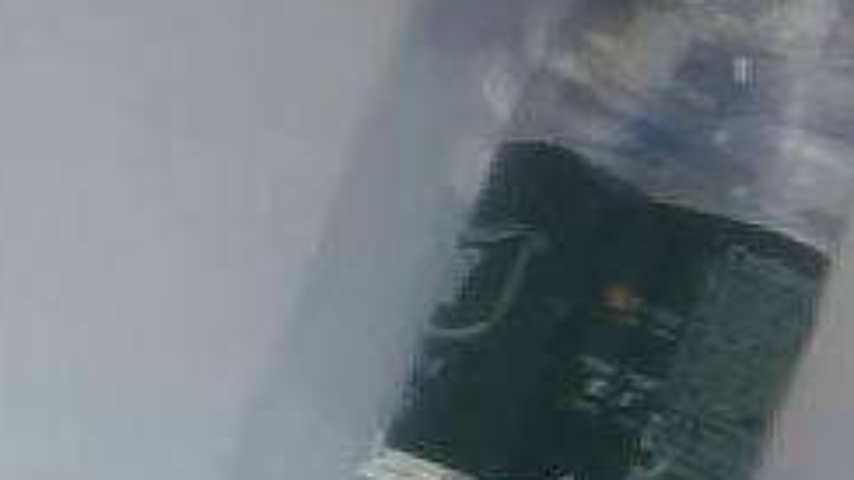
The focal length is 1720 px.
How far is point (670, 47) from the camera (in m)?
0.269
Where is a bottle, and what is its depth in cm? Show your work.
Location: (558, 478)
Edges: (515, 103), (837, 238)
Apparent span = √((837 - 515)² + (238 - 103)²) = 349 px
Actual span ≈ 5.7 cm
Depth = focal length × actual span / apparent span = 1720 × 5.7 / 349 = 28.1 cm
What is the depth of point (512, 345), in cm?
26.5
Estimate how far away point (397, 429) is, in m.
0.278
